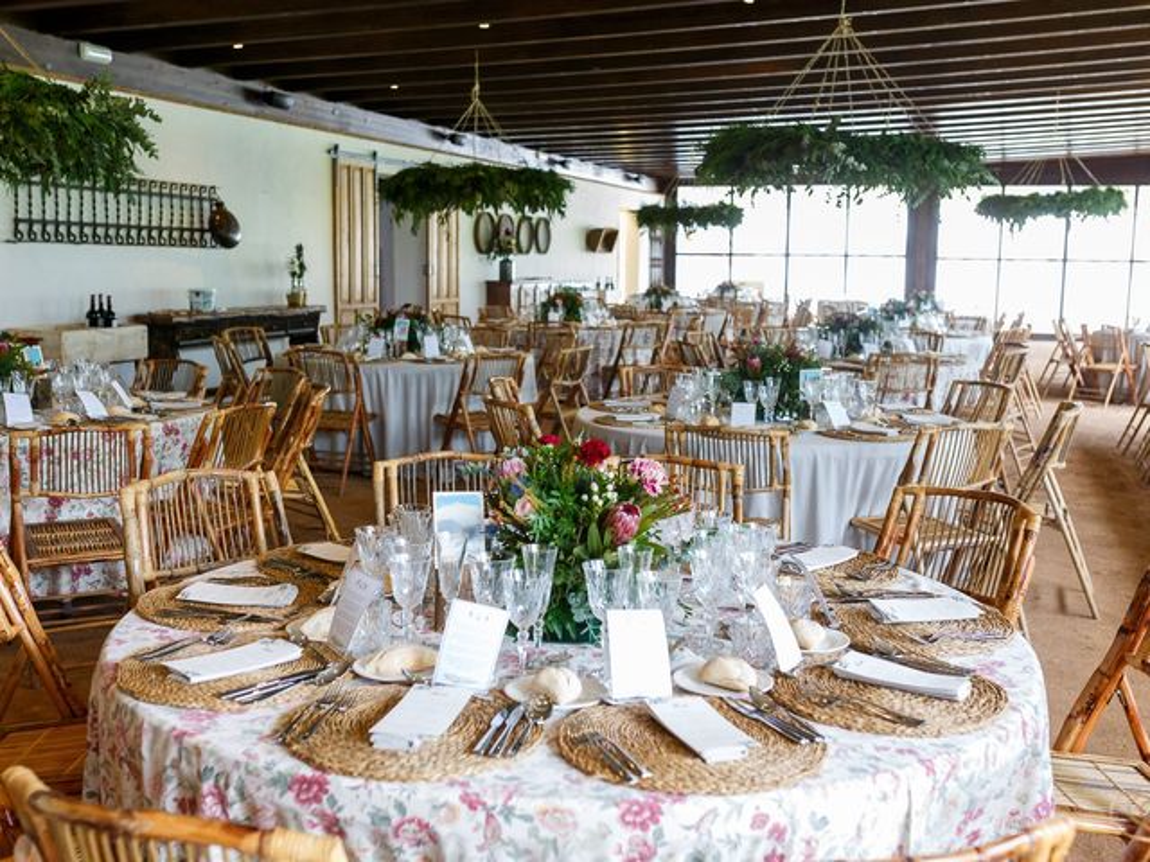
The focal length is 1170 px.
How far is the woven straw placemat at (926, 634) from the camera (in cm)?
231.8
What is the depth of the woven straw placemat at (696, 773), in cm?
172.2
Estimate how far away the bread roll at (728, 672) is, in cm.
201.8
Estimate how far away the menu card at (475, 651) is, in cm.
201.0
